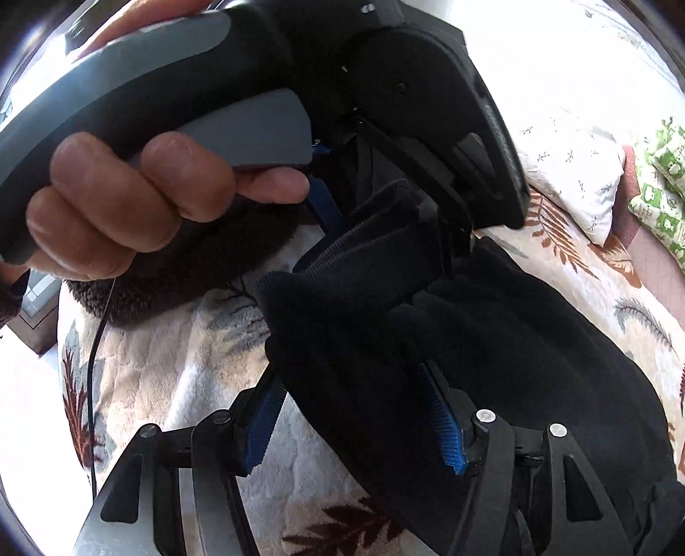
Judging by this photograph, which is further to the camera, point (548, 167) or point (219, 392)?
point (548, 167)

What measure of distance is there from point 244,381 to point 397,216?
0.132m

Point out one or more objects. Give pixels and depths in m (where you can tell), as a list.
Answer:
- green patterned quilt (664, 179)
- brown fuzzy garment (170, 291): 0.167 m
- white pillow (573, 170)
- thin cable (95, 343)
- leaf-patterned bedspread (170, 365): 0.132 m

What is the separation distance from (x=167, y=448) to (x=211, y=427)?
0.019 metres

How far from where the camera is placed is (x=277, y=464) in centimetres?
10.8

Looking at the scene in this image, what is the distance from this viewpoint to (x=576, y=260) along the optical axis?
23.8 cm

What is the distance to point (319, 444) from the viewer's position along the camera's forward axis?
116 millimetres

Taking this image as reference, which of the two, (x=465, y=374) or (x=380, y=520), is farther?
(x=465, y=374)

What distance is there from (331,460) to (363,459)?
0.075 ft

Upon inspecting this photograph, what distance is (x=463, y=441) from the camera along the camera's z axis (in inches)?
2.50

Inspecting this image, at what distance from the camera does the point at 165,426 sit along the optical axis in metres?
0.105

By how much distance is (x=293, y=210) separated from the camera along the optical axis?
0.738 feet

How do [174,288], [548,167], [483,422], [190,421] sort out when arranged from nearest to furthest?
[483,422] < [190,421] < [174,288] < [548,167]

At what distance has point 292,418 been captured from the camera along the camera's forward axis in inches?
4.88

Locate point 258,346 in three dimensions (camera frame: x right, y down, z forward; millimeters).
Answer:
(-51, 40, 150)

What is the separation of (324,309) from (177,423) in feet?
0.348

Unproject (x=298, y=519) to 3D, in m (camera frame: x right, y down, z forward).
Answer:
(-0.023, 0.117, 0.088)

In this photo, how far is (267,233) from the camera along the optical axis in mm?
208
